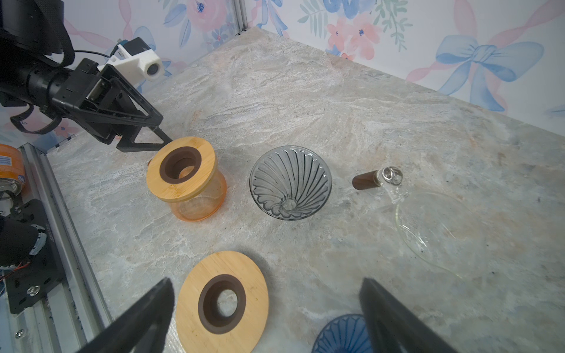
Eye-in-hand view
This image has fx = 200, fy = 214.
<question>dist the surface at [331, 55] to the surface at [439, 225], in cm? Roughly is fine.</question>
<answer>48 centimeters.</answer>
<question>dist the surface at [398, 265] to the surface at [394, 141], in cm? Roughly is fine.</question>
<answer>22 centimeters.</answer>
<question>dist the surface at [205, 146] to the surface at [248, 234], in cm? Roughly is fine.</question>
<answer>14 centimeters.</answer>
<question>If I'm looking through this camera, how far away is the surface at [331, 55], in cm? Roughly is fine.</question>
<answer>56 centimeters.</answer>
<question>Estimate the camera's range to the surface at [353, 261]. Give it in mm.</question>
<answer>283 millimeters.</answer>
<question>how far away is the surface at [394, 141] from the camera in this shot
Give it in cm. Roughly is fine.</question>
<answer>38 centimeters.</answer>
